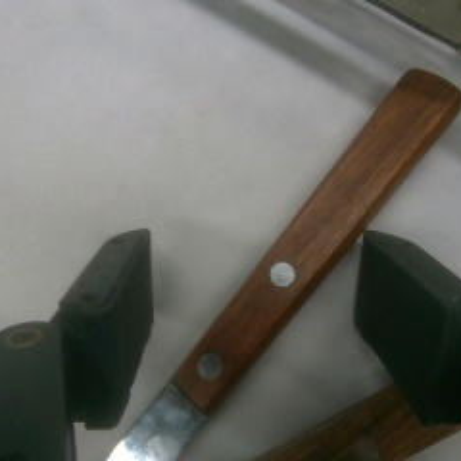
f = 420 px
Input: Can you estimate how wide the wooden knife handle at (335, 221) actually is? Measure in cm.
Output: ~1.4 cm
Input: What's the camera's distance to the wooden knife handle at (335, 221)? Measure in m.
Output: ~0.099 m
